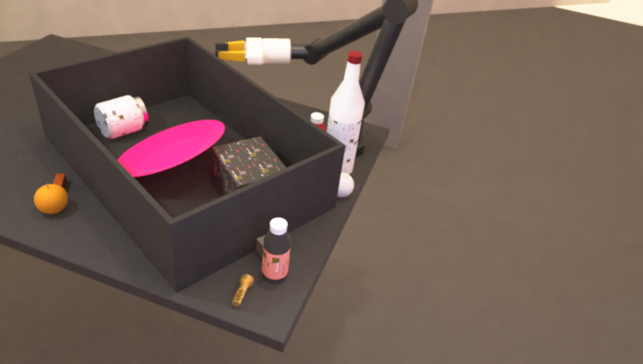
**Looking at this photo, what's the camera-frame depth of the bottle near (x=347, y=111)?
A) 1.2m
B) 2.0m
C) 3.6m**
A

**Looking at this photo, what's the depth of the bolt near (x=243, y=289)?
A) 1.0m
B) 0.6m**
A

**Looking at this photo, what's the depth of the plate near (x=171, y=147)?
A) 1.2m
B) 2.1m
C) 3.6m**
A

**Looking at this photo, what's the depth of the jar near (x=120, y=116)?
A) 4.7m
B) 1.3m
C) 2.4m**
B

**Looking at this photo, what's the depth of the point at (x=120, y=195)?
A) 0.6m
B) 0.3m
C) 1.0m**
C

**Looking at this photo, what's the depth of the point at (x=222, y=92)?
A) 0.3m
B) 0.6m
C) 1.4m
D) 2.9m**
C

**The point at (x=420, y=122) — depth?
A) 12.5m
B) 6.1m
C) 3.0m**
C

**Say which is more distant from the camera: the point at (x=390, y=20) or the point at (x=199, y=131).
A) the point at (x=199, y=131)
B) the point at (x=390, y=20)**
A

